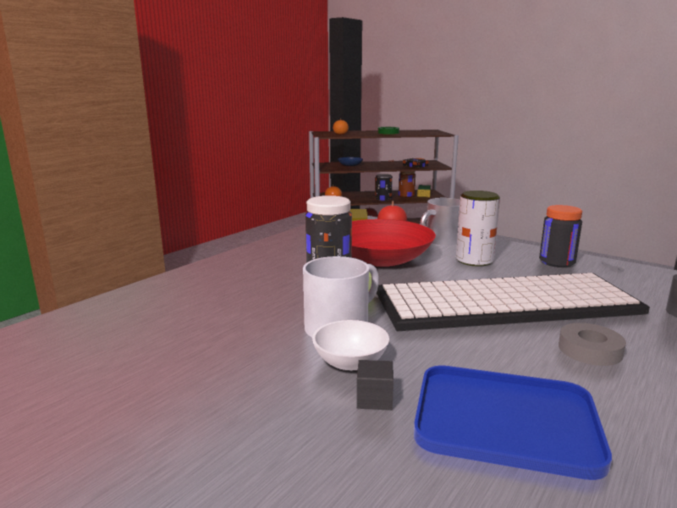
How much distance separates the camera from the jar at (561, 235)? A rough figure will do. Reply in plain English.

The jar at (561, 235) appears at a camera distance of 873mm.

How much distance separates the camera from the surface at (521, 310)? A rough figure will do. Reply in plain English.

The surface at (521, 310) appears at a camera distance of 698mm.

How much distance separates the camera from the bowl at (349, 343)? A rough figure will do. Reply in plain English.

The bowl at (349, 343) appears at a camera distance of 627mm.

How much distance separates the camera from the surface at (412, 200)? A rough figure will do. Reply in plain English.

The surface at (412, 200) appears at a camera distance of 2323mm.

How much distance separates the camera from the surface at (40, 267)? A rough figure will do. Reply in plain English.

The surface at (40, 267) appears at a camera distance of 1867mm.

